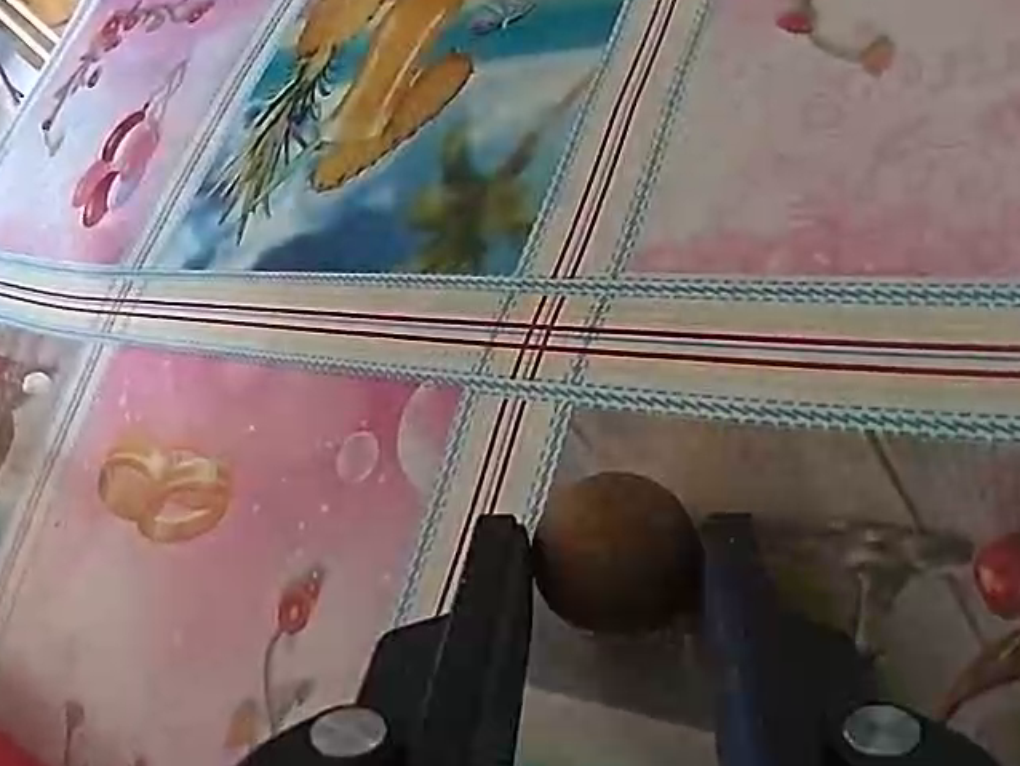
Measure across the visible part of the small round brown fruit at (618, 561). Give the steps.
Real size ≈ 2.0 cm
Opposite edges: (616, 635), (621, 470)
Size in the image = √((621 − 616)² + (635 − 470)²) = 165 px
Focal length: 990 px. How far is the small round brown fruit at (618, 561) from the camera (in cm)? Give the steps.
Distance = focal length × real size / size in the image = 990 × 2.0 / 165 = 12.0 cm
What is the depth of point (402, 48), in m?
0.229
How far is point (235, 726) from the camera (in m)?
0.148
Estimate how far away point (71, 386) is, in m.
0.229
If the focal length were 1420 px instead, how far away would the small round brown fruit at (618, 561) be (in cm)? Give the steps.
Distance = focal length × real size / size in the image = 1420 × 2.0 / 165 = 17.2 cm
